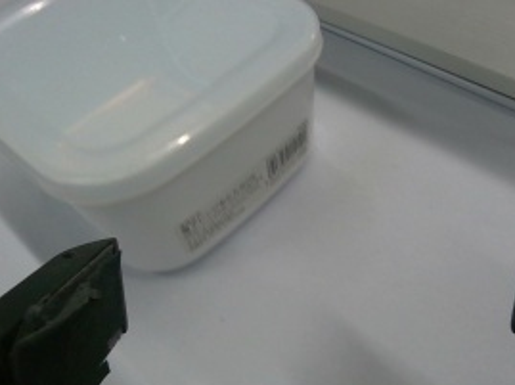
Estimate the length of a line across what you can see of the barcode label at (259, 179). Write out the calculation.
Physical span: about 6.7 cm
Opposite edges: (184, 242), (307, 140)
Span in pixels = sqrt((307 - 184)^2 + (242 - 140)^2) = 160 px
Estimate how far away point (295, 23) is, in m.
0.148
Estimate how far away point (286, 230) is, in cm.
17.7
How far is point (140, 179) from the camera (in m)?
0.119
